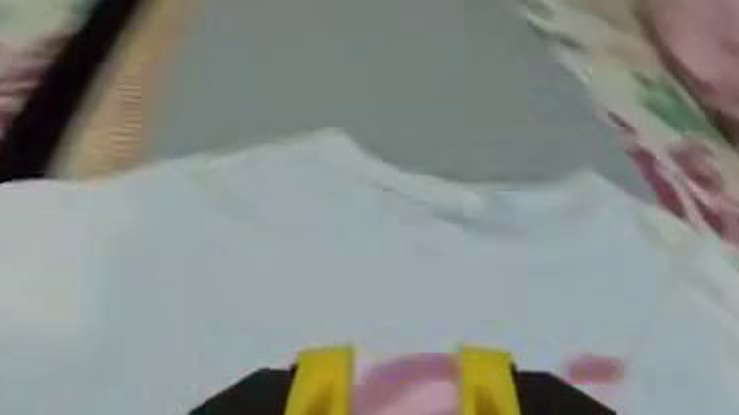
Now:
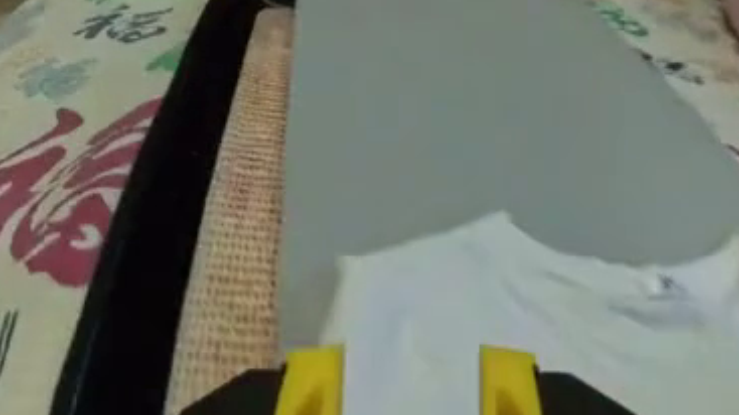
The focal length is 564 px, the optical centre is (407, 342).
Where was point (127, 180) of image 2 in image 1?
[24, 93]
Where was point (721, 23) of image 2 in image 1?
[635, 13]
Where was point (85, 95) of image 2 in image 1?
[4, 30]
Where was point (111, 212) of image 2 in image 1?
[6, 116]
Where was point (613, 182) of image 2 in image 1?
[468, 122]
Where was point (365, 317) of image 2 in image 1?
[200, 204]
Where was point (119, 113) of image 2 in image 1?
[27, 43]
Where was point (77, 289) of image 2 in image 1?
out of view
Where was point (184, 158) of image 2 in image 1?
[74, 78]
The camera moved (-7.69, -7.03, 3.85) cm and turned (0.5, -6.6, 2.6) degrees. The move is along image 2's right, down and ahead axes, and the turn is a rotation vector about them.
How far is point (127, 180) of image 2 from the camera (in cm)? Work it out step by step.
Match in image 1: (24, 93)
Lens distortion: too large to triangulate
Estimated depth ≈ 37.5 cm
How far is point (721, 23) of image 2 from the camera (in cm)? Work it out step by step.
Match in image 1: (635, 13)
Lens distortion: too large to triangulate
Estimated depth ≈ 100.1 cm
